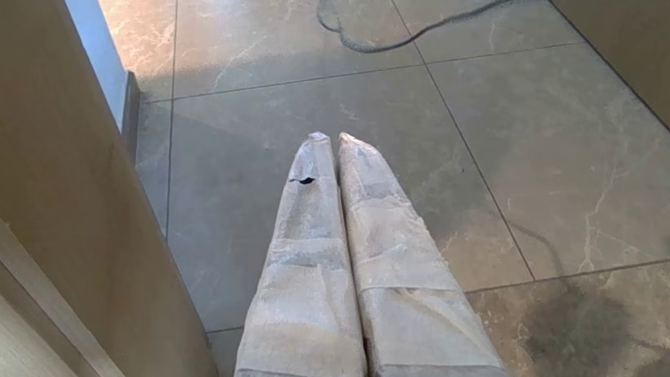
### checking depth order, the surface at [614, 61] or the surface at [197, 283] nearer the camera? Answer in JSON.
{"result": "surface at [197, 283]"}

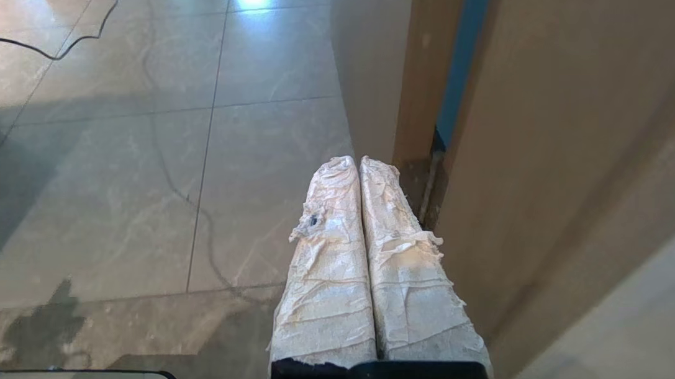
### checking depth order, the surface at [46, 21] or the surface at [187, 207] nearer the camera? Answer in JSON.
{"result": "surface at [187, 207]"}

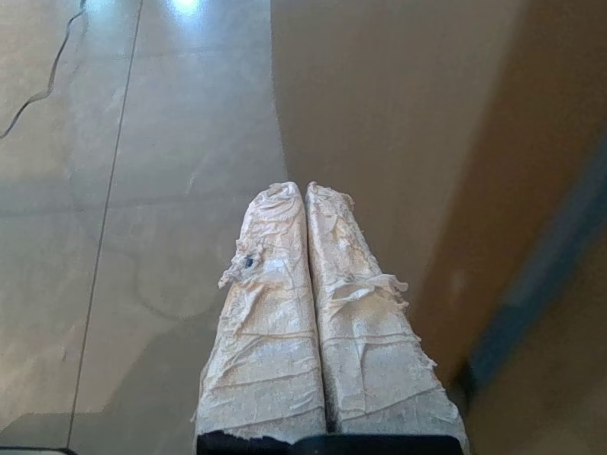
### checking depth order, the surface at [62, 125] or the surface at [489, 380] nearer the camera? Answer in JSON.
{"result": "surface at [489, 380]"}

